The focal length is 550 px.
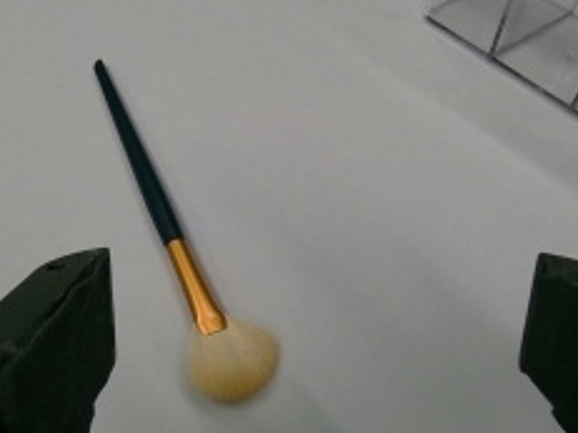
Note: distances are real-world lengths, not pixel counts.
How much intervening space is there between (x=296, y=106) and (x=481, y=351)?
120 millimetres

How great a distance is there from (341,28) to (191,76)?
7.4 cm

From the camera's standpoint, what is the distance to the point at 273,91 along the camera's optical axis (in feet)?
0.76

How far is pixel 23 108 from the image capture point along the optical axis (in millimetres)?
228

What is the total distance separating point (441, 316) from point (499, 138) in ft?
0.27

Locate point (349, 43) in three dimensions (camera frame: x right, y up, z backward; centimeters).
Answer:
(2.7, 7.8, -25.1)

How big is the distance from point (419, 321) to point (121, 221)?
10.6cm

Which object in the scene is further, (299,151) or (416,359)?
(299,151)

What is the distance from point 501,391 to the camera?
0.501 ft

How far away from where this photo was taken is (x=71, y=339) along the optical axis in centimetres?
7.5

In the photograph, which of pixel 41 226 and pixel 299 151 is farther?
pixel 299 151

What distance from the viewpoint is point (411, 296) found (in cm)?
17.1

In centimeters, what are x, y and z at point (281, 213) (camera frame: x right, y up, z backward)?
(-0.3, 0.1, -19.2)

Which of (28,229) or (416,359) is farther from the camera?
(28,229)

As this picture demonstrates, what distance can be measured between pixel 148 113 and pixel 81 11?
9.1 centimetres

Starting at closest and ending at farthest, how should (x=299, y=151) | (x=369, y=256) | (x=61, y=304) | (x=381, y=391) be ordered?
(x=61, y=304) < (x=381, y=391) < (x=369, y=256) < (x=299, y=151)

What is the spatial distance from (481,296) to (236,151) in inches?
4.04

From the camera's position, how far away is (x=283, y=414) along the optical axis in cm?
14.9

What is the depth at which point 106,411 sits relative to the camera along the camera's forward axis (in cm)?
15.0

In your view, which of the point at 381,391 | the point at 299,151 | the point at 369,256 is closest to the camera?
the point at 381,391

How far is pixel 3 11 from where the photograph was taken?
274 mm

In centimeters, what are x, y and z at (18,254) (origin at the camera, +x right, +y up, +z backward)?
(-9.3, -1.3, -18.3)

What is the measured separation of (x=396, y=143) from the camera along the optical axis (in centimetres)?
21.2
